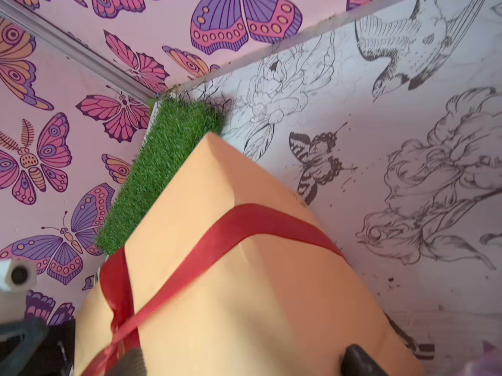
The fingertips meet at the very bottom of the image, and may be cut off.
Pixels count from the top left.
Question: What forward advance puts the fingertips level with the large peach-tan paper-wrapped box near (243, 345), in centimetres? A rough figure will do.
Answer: The forward distance from the fingertips along the gripper's axis to the large peach-tan paper-wrapped box near (243, 345) is 1 centimetre.

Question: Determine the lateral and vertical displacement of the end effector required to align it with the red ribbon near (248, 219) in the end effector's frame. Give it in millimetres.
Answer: In gripper coordinates, pointing the fingers straight at the red ribbon near (248, 219) calls for a shift of 3 millimetres right and 29 millimetres up.

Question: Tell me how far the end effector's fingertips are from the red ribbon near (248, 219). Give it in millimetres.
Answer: The distance separating the red ribbon near (248, 219) from the fingertips is 62 millimetres.

